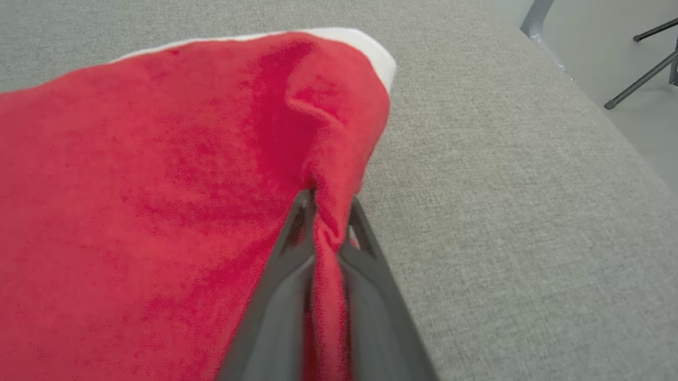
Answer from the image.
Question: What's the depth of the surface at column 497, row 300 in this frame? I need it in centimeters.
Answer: Roughly 15.5cm.

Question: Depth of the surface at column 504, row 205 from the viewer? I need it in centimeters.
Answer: Roughly 18.4cm.

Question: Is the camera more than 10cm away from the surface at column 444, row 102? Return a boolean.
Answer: True

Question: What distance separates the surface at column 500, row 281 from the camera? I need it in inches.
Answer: Roughly 6.3in.

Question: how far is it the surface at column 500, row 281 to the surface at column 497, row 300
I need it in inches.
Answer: Roughly 0.4in.

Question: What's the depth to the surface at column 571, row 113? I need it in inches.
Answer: Roughly 9.4in.

